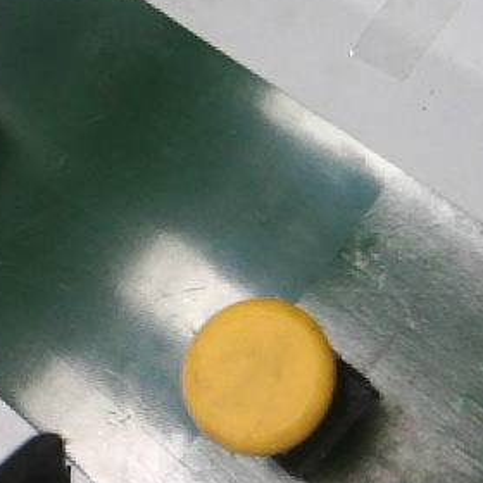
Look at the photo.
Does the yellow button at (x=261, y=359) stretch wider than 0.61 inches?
Yes

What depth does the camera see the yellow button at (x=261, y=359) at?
Depth: 8.4 inches.

